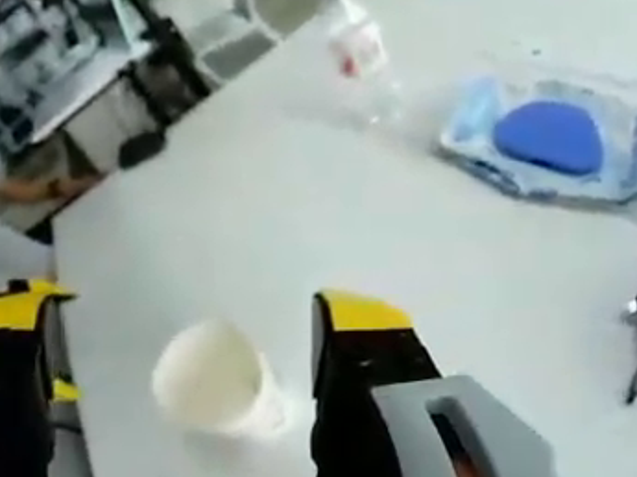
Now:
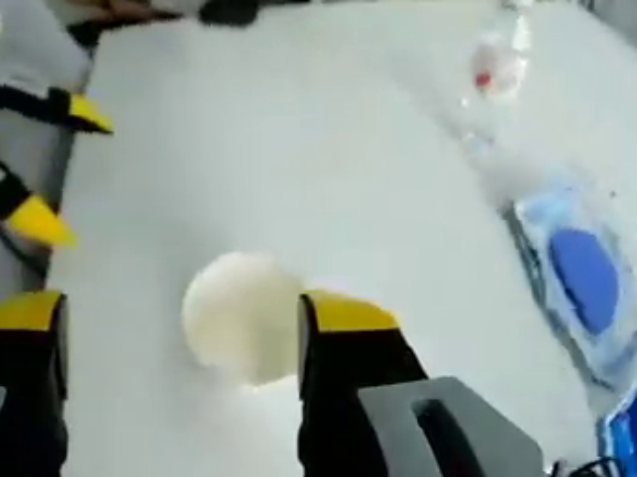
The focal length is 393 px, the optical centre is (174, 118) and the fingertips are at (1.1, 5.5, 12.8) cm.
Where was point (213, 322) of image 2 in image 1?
[192, 395]
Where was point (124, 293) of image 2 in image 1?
[138, 412]
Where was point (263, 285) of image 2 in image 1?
[216, 347]
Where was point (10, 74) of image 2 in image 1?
out of view
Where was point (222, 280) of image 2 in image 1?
[179, 358]
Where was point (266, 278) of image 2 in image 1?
[217, 340]
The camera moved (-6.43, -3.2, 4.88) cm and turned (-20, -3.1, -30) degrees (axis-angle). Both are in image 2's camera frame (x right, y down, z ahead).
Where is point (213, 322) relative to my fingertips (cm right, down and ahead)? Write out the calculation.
Same point in image 1: (192, 395)
Lens distortion: too large to triangulate
Depth ≈ 18.1 cm
Right of the camera ≈ 2.0 cm
Down from the camera ≈ 10.5 cm
From the fingertips = (right, down, depth) - fingertips = (2.0, 10.5, 18.1) - (1.1, 5.5, 12.8) = (0.9, 5.0, 5.3) cm
Between the fingers? no
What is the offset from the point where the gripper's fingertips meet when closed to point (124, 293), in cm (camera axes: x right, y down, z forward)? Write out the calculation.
Same point in image 1: (138, 412)
Lens distortion: too large to triangulate
Depth ≈ 27.2 cm
Right of the camera ≈ -3.7 cm
Down from the camera ≈ 13.1 cm
From the fingertips = (right, down, depth) - fingertips = (-3.7, 13.1, 27.2) - (1.1, 5.5, 12.8) = (-4.8, 7.6, 14.4) cm
Between the fingers? no
